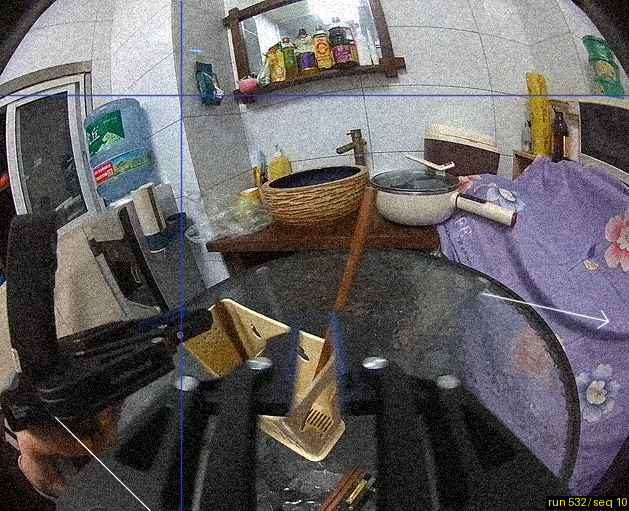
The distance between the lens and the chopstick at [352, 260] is 14.8 cm.
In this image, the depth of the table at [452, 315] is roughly 35.6 cm.
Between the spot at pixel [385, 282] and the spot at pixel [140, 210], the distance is 77.9 cm.
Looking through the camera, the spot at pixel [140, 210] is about 65.3 cm away.
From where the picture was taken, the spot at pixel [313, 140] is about 101.0 cm away.
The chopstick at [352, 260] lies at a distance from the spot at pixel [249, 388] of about 10.1 cm.
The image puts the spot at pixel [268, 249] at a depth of 77.1 cm.
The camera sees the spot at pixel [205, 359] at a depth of 21.1 cm.
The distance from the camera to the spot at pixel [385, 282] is 48.0 cm.
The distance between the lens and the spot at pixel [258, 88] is 86.0 cm.
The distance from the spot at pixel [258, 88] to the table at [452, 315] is 108.3 cm.
